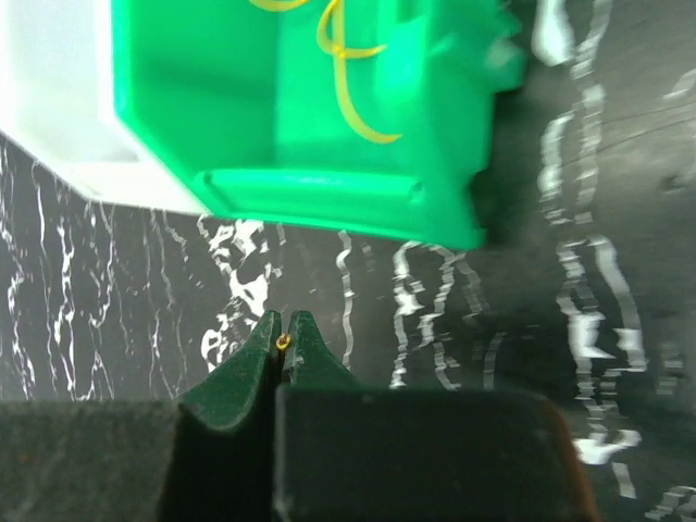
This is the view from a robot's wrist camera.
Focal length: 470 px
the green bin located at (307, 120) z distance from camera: 21 centimeters
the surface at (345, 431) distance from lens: 3 centimeters
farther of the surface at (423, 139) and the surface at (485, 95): The surface at (485, 95)
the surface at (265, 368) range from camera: 9 centimeters
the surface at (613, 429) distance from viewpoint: 16 centimeters
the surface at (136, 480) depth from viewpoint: 3 centimeters
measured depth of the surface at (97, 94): 26 centimeters
